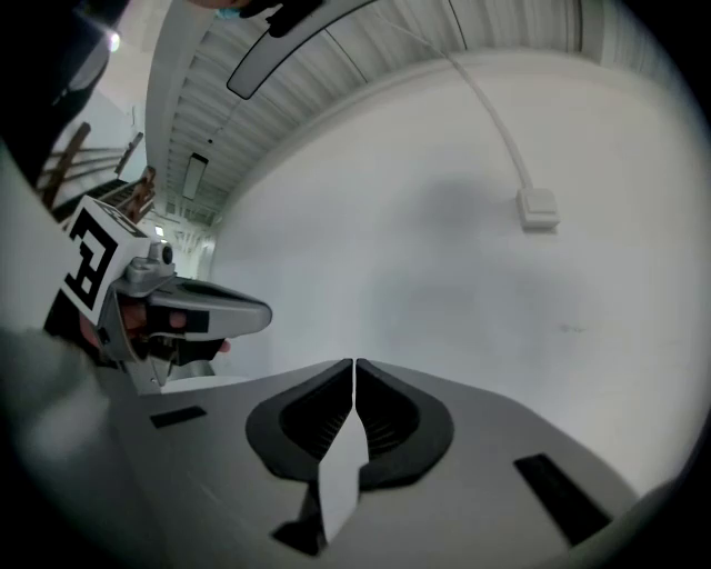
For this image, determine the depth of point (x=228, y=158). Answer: 151.1 cm
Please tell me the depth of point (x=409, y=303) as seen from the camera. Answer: 41.3 cm
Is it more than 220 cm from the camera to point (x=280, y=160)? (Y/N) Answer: N
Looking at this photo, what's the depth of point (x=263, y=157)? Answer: 146.3 cm
